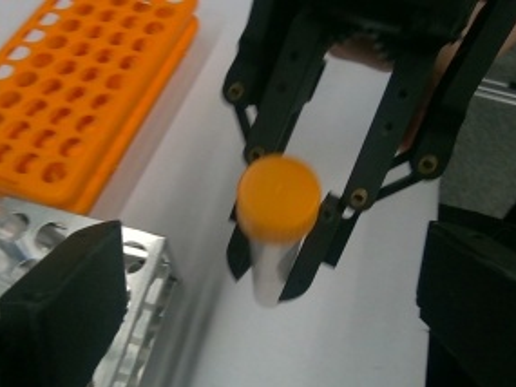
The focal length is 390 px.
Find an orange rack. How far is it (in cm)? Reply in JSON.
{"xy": [29, 136], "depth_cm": 27.9}
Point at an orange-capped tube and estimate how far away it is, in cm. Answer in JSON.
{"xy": [277, 187], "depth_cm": 9.9}
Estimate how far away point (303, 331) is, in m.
0.271
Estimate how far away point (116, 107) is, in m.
0.293
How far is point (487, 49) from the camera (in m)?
0.109
